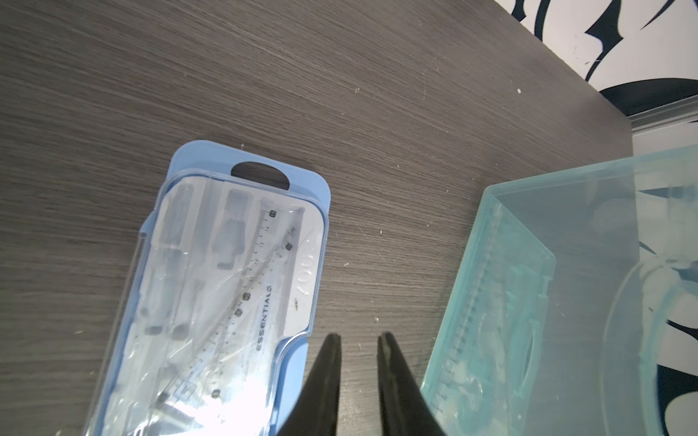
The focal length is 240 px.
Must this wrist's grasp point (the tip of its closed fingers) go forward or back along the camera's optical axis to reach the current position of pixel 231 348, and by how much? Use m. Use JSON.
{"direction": "forward", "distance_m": 0.042}

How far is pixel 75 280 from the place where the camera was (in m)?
0.133

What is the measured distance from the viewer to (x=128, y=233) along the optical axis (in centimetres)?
14.5

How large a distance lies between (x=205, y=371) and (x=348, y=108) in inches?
8.00

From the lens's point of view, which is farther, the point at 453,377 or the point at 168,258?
the point at 453,377

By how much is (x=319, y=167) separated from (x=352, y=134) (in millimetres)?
44

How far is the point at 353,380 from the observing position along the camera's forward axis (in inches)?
7.78

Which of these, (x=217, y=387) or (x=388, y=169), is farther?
(x=388, y=169)

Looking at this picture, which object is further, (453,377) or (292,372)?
(453,377)

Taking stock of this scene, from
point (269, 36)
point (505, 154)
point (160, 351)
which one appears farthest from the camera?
point (505, 154)

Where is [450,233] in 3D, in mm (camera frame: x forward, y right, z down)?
(260, 104, 21)

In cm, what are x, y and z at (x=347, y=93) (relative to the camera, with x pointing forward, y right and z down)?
(21.9, -0.4, -10.0)

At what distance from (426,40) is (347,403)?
342mm

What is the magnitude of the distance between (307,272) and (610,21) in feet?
1.899

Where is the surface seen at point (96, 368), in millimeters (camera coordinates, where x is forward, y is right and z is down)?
(132, -139, 80)

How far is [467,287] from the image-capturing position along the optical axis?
0.858ft

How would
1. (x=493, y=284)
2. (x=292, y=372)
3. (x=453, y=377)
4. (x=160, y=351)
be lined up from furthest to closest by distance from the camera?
(x=493, y=284) > (x=453, y=377) > (x=292, y=372) > (x=160, y=351)

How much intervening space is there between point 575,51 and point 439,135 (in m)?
0.373

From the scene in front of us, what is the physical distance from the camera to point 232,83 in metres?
0.176

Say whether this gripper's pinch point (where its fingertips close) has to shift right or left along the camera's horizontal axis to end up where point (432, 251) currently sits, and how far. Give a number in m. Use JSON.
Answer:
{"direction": "right", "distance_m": 0.081}

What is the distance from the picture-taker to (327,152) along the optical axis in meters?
0.204

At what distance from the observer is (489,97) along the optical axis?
31.5 cm

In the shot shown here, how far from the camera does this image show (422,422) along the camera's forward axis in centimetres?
6.1

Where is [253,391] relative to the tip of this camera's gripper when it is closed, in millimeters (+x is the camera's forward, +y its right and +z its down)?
(46, -58, 47)

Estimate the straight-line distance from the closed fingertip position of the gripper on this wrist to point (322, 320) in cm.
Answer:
10.2

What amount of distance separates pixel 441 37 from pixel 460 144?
119 mm

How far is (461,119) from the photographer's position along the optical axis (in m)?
0.286
